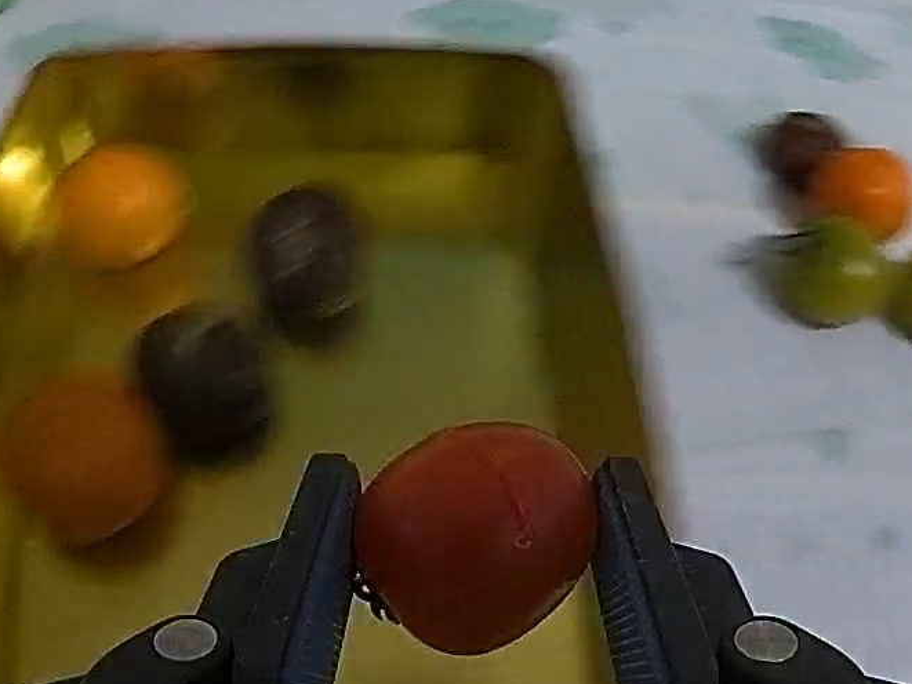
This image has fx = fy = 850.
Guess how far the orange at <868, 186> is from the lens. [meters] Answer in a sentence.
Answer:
The camera sees the orange at <868, 186> at a depth of 0.271 m.
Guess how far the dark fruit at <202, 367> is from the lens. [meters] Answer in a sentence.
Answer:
The camera sees the dark fruit at <202, 367> at a depth of 0.208 m.
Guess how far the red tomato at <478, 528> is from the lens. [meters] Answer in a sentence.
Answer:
The camera sees the red tomato at <478, 528> at a depth of 0.099 m.
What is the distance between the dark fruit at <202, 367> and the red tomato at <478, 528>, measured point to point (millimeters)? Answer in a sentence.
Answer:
A string stretched from the dark fruit at <202, 367> to the red tomato at <478, 528> would measure 129 mm.
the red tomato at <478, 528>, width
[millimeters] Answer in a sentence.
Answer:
Width-wise, the red tomato at <478, 528> comes in at 31 mm.
